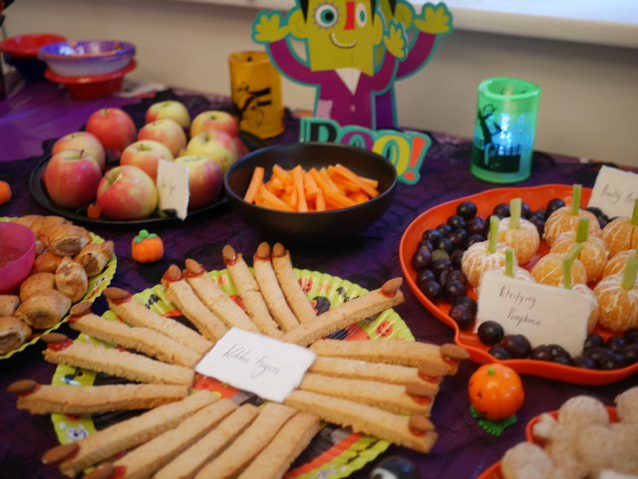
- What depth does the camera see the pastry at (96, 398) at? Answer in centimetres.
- 81.6 cm.
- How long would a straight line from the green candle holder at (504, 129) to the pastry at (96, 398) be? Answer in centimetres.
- 60.0 cm.
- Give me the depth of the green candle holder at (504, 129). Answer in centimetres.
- 113.7 cm.
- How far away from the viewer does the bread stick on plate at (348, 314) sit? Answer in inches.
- 35.5 in.
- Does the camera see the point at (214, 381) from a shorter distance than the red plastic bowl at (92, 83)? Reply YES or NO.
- YES.
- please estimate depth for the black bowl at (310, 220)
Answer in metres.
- 0.987 m.
